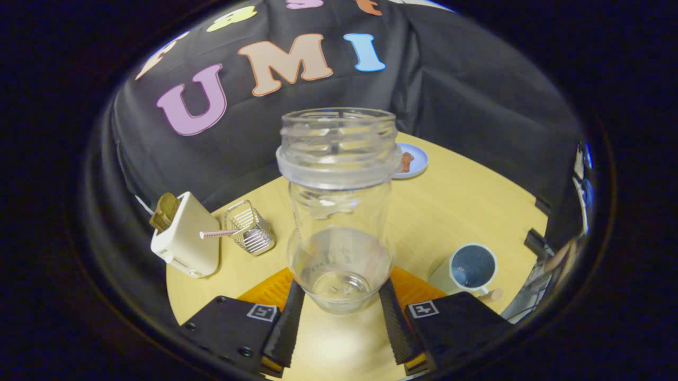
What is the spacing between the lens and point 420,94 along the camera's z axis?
0.801m

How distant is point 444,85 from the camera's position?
690mm

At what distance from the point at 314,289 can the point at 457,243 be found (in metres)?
0.310

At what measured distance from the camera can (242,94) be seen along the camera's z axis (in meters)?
0.430

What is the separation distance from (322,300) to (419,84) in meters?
1.178

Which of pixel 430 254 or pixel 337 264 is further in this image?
pixel 430 254

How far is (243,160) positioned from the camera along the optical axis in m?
0.581

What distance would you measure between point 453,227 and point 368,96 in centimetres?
72.5

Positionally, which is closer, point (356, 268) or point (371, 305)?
point (356, 268)

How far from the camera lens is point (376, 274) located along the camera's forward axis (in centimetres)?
9.6

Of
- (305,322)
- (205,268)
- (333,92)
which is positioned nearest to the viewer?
(305,322)

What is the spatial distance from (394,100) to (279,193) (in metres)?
0.780

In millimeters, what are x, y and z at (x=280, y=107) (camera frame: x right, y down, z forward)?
(-234, -385, 538)

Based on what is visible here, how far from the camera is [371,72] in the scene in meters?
0.600

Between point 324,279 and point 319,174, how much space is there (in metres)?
0.073

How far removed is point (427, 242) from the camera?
0.988ft

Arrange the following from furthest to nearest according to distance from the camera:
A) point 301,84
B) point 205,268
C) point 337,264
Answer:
point 301,84 → point 205,268 → point 337,264

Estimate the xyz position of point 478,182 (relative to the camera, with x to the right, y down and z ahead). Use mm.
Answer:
(412, -53, 414)

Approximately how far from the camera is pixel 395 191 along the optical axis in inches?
17.31

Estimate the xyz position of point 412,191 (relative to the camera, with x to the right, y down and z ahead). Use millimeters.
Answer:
(182, -18, 430)

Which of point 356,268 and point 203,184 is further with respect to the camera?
point 203,184

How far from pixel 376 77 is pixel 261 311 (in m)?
0.943

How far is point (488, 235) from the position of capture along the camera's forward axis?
10.56 inches
